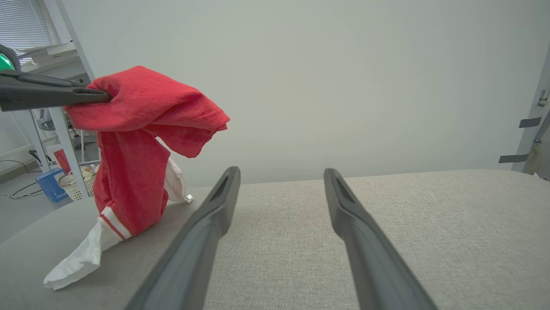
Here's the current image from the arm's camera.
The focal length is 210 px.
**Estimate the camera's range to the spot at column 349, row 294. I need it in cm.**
19.6

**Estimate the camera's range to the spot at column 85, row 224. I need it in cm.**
38.4

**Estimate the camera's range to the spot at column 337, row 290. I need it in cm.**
20.1

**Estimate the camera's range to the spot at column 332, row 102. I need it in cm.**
49.3

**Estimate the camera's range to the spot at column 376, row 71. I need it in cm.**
44.6

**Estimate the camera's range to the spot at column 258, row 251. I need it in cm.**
25.4

